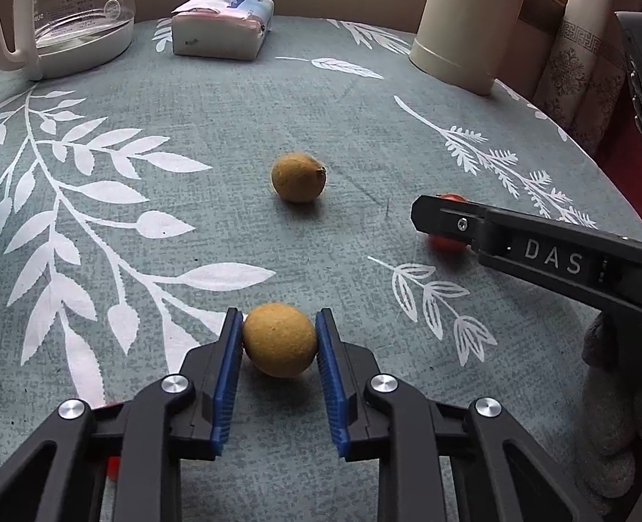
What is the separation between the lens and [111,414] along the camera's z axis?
66mm

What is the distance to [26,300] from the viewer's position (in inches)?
4.50

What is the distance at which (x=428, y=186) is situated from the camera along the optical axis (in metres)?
0.22

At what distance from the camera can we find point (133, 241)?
0.485 feet

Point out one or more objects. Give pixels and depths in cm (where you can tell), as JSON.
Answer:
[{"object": "cream thermos", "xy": [471, 1], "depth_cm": 29.4}, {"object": "tissue pack", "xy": [223, 23], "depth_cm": 26.9}, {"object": "small red tomato", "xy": [112, 466]}, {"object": "yellow-brown round fruit", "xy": [279, 340], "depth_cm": 10.9}]

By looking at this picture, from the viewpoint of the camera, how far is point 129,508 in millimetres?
39

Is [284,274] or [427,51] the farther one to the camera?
[427,51]

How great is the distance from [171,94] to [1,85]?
24.0 centimetres

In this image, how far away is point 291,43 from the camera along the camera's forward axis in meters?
0.36

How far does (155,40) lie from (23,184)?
0.898 feet

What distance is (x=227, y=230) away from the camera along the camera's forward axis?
16.5 centimetres

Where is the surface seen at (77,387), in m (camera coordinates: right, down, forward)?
(-0.091, 0.051, 0.102)

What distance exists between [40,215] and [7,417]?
0.367 ft

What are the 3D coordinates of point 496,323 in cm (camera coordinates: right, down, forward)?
(9.2, 3.3, 16.2)

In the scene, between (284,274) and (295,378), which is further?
(284,274)

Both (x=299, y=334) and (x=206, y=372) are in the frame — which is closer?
(x=206, y=372)

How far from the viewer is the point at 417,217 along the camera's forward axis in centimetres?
17.0

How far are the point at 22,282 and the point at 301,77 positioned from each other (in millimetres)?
271
